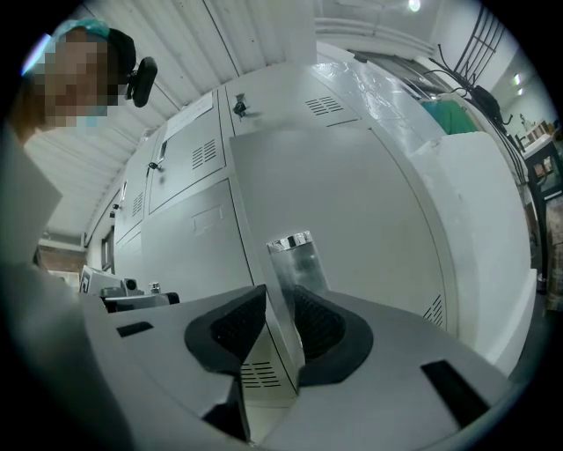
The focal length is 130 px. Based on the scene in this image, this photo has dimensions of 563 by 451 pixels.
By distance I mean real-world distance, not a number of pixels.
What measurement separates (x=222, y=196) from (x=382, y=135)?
0.32 m

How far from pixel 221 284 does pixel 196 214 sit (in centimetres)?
13.7

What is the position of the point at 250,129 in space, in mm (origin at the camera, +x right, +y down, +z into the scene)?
(-62, -205, 245)

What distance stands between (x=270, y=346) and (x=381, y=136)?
40.2 cm

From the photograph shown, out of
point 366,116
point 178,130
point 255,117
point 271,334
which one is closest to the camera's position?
point 271,334

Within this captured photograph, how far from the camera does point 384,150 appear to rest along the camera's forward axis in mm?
178

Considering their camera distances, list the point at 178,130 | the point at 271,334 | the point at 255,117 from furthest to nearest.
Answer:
1. the point at 178,130
2. the point at 255,117
3. the point at 271,334

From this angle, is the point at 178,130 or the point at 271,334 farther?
the point at 178,130

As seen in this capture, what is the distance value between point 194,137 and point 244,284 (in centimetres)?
38.0

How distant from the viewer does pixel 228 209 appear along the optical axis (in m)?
0.22

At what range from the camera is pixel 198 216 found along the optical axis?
22.7 cm

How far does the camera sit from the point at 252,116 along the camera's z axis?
0.833 feet

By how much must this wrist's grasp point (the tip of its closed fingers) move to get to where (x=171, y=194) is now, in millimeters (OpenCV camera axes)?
(-247, -126, 152)

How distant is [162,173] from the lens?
0.29 metres

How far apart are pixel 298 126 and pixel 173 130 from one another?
1.432 feet

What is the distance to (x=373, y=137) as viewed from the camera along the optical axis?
188 mm

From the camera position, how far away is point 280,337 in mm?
159

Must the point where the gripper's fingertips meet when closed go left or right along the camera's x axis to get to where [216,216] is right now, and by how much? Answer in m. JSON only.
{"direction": "left", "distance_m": 0.101}

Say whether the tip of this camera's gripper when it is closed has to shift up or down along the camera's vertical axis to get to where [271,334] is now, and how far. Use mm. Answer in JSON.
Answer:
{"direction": "down", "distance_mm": 106}

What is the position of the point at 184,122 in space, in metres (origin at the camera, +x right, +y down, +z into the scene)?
(-0.318, -0.342, 0.323)

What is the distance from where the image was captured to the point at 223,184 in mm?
228

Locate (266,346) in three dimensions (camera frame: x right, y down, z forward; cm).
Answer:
(-2.0, 18.3, 16.0)

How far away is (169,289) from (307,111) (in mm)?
469

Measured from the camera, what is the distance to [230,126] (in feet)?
0.85

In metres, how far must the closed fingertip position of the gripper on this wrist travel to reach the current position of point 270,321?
0.11

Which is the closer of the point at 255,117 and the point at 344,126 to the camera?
the point at 344,126
